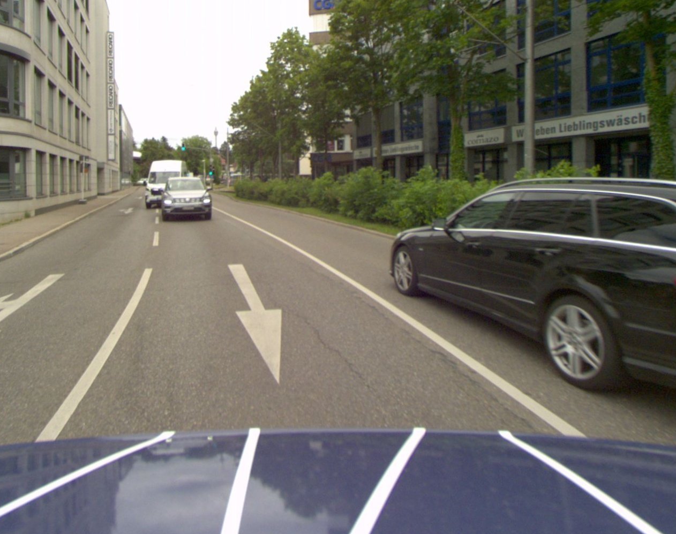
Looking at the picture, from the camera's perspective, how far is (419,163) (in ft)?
122

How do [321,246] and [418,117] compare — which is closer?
[321,246]

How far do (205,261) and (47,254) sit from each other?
13.6 ft

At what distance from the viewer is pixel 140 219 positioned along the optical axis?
737 inches

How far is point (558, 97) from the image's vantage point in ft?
71.1

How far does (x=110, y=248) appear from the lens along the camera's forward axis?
11.0 meters

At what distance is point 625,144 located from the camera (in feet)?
74.2

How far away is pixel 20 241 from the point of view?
1156cm

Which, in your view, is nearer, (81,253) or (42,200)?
(81,253)

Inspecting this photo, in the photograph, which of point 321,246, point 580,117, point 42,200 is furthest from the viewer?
point 580,117

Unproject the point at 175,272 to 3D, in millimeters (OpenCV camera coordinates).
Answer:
(-2893, 118, 8293)

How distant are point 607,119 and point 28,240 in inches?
791

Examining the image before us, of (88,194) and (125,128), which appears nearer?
(88,194)

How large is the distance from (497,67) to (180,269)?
21.5 m

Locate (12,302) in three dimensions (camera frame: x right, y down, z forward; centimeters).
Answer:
(-461, 54, 635)

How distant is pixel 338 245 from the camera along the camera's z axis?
12.5m

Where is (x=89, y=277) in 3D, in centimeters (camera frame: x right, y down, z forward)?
(-430, 21, 792)

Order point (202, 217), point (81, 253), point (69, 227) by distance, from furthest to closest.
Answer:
point (202, 217) > point (69, 227) > point (81, 253)

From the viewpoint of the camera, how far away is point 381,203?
15.5 meters

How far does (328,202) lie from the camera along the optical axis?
787 inches

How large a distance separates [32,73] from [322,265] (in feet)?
52.5

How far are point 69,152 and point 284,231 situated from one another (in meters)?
17.8

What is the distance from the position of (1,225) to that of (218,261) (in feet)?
37.7
